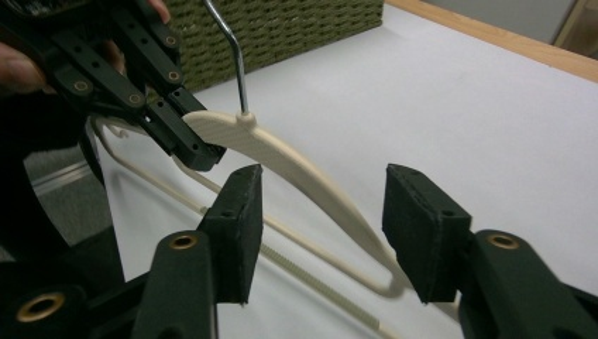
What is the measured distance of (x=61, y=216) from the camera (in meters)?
1.051

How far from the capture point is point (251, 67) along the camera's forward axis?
40.3 centimetres

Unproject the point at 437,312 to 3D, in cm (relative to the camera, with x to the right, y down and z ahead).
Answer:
(8.8, 9.0, 19.2)

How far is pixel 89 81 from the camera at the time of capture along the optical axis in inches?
5.89

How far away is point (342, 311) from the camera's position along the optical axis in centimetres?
19.7

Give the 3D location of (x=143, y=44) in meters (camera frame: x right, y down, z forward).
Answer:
(-0.083, -0.067, 0.164)

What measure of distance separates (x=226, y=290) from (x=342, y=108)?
0.292 m

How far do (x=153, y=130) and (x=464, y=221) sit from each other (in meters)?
0.143

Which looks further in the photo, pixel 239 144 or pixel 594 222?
pixel 594 222

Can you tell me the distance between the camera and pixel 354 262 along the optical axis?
218 millimetres

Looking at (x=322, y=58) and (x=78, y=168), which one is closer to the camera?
(x=322, y=58)

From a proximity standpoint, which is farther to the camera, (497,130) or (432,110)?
(432,110)

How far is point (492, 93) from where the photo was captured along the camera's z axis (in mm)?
336

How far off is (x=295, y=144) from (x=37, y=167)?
1401 mm

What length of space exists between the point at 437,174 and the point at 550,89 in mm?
191

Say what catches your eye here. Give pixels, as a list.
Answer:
- hook [236, 57]

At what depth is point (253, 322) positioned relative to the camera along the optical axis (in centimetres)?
19.6

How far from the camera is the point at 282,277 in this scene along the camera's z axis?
8.50 inches
